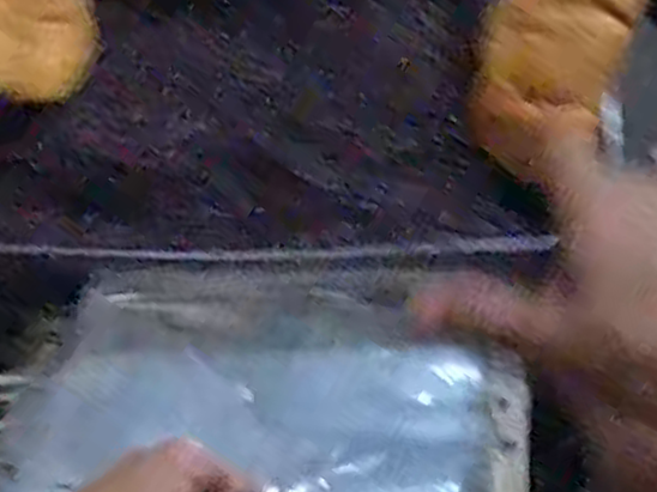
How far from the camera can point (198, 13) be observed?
1.831 feet

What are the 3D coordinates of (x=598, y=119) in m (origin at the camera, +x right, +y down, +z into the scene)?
(0.154, -0.072, 0.497)

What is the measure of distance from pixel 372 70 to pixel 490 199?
4.45 inches

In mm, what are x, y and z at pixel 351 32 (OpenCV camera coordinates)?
(16, -133, 562)

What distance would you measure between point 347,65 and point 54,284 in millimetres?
224

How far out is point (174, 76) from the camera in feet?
1.823

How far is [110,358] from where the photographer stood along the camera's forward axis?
547 millimetres

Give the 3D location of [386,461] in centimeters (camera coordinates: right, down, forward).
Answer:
(3.4, 12.4, 50.4)

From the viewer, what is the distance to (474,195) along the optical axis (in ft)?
1.726

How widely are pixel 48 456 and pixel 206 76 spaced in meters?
0.247

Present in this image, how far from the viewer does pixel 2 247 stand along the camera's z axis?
556 mm

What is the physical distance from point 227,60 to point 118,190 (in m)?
0.104

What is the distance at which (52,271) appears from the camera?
1.829 feet

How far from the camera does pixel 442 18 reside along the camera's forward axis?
1.861 ft

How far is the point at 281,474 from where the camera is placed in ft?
1.672

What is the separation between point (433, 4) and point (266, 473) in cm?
30.7

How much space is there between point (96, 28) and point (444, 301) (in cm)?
26.1

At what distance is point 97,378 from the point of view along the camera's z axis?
54.5cm
